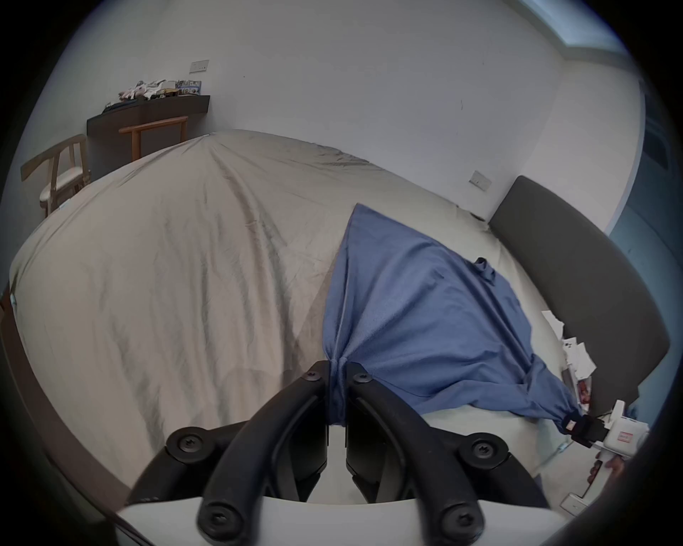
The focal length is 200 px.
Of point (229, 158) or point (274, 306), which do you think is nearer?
point (274, 306)

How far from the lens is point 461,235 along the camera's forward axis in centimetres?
76.5

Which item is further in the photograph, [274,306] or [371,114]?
[371,114]

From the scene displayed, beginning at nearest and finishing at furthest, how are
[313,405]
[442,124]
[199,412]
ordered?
[313,405]
[199,412]
[442,124]

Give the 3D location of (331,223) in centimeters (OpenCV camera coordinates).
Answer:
(-2.3, -11.6, 44.8)

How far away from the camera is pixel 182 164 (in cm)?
46.5

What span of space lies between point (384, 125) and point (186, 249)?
1.24 meters

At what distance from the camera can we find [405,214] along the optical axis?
2.189 feet

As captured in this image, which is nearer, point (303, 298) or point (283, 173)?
point (303, 298)

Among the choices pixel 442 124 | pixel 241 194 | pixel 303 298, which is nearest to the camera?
pixel 303 298

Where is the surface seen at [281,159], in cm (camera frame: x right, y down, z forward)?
(-24.1, -45.8, 70.3)

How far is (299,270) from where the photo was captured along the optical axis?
31.2 centimetres

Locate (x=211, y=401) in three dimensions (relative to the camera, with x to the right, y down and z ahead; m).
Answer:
(-0.128, 0.125, 0.145)

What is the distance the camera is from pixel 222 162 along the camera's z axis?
1.758ft

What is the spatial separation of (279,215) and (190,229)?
0.18 meters

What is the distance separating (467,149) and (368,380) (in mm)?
1505

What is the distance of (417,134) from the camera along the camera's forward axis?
1.00 metres

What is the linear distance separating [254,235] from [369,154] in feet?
3.62

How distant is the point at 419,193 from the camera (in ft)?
3.42

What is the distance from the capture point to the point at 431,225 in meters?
0.69

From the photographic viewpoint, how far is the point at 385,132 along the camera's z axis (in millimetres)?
1026

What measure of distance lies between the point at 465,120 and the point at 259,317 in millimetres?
1499

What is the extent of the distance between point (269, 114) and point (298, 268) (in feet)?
4.16
